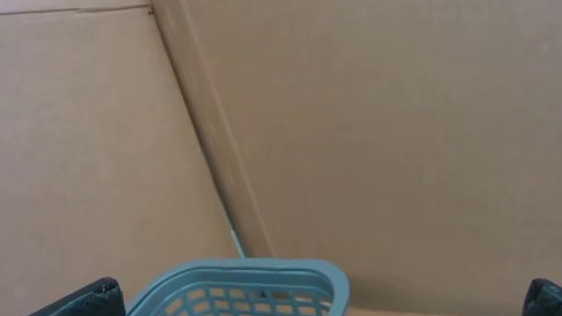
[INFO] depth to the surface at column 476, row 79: 50cm
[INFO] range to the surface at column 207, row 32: 69cm
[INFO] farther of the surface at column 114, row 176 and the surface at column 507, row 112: the surface at column 114, row 176
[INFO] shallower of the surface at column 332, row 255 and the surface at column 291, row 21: the surface at column 291, row 21
